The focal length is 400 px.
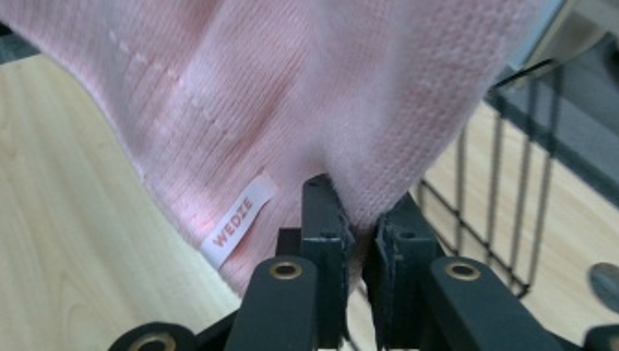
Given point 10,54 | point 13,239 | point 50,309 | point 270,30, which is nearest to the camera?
point 270,30

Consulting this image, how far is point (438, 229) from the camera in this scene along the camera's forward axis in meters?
0.368

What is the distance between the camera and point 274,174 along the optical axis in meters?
0.142

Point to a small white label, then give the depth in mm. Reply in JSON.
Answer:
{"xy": [239, 215], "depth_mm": 153}

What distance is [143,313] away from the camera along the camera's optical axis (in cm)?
30.3

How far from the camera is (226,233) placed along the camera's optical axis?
15.7 centimetres

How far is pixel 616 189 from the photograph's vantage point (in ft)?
3.916

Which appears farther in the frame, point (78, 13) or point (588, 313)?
point (588, 313)

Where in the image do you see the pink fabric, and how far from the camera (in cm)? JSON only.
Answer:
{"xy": [296, 61], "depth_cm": 13.2}

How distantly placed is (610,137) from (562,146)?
7.87 inches

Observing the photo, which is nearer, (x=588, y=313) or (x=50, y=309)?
(x=50, y=309)

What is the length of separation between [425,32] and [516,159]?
419mm

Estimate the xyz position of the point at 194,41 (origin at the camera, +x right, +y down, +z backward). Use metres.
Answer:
(-0.041, -0.048, -0.145)

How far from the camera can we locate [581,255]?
368mm

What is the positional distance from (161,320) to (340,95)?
0.263 meters

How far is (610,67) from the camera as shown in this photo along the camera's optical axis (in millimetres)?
1565

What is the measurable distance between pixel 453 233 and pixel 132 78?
309mm

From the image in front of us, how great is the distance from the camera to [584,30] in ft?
4.663

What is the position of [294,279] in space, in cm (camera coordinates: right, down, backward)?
(-0.2, 1.8, -6.7)
